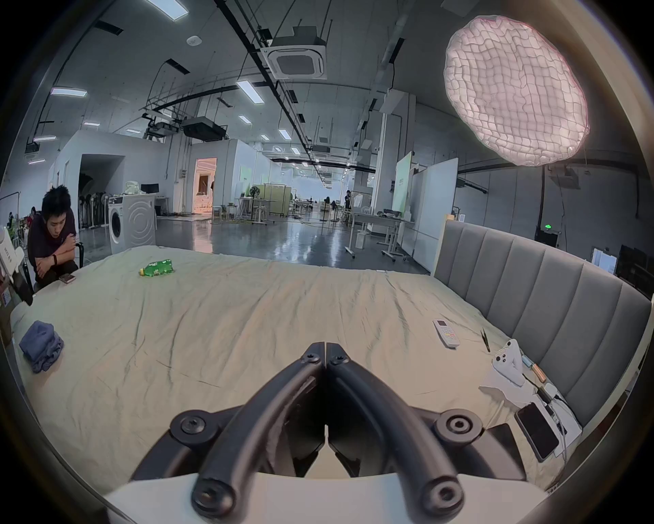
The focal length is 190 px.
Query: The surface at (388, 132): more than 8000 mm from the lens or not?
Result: No
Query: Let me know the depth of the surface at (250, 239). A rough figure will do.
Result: It's about 3695 mm away.
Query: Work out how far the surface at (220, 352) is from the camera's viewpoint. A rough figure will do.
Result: 355 mm.
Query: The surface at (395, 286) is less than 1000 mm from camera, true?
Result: Yes
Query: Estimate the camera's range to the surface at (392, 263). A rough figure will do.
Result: I'd say 3148 mm.
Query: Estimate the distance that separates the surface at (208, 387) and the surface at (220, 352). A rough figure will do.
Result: I'd say 98 mm.
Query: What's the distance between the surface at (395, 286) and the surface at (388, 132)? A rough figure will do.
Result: That's roughly 6012 mm.
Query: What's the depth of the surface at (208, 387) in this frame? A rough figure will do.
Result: Estimated at 264 mm.
